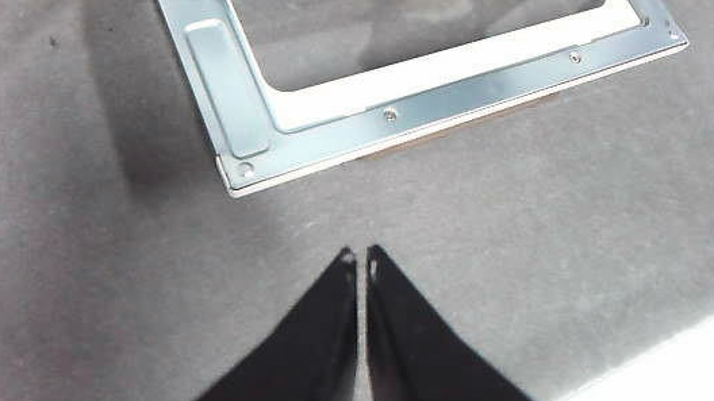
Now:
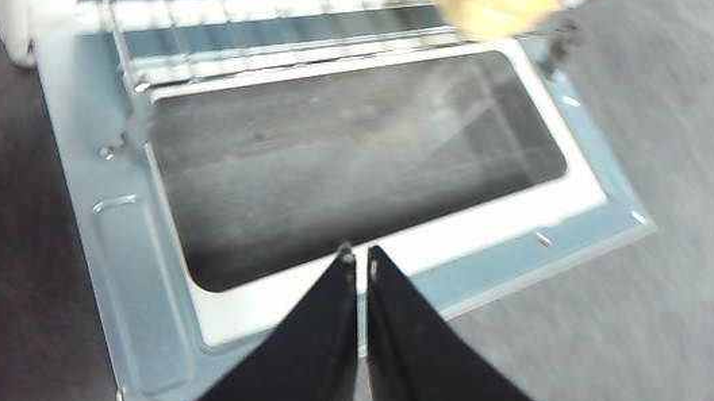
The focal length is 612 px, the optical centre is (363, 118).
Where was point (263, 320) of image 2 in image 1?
[327, 114]
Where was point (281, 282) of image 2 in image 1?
[340, 88]
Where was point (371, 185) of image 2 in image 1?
[418, 26]
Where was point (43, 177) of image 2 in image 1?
[145, 22]
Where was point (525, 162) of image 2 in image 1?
[568, 4]
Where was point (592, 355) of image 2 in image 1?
[632, 165]
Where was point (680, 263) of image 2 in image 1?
out of view
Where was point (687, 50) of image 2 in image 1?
out of view
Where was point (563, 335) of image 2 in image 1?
[603, 148]
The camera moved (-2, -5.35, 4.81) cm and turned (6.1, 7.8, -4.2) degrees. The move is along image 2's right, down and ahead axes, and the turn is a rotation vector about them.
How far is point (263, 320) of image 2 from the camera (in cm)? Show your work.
In image 1: (327, 114)
Lens distortion: small
Corrected for the turn = (327, 114) rotated by (-6.1, -7.8, 4.2) degrees = (240, 174)
Parallax in y = 174 - 320 = -146 px
Pixels from centre = 174 - 118 = 56 px
Depth = (focal length · move down - pixels from centre · move ahead) / parallax = (612 · (-5.35) - 56 · 4.81) / (-146) = (-3274.2 - 269.36) / (-146) = -3543.56 / (-146) = 24.3 cm
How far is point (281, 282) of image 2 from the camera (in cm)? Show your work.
In image 1: (340, 88)
Lens distortion: small
Corrected for the turn = (340, 88) rotated by (-6.1, -7.8, 4.2) degrees = (255, 149)
Parallax in y = 149 - 282 = -133 px
Pixels from centre = 149 - 118 = 31 px
Depth = (focal length · move down - pixels from centre · move ahead) / parallax = (612 · (-5.35) - 31 · 4.81) / (-133) = (-3274.2 - 149.11) / (-133) = -3423.31 / (-133) = 25.7 cm
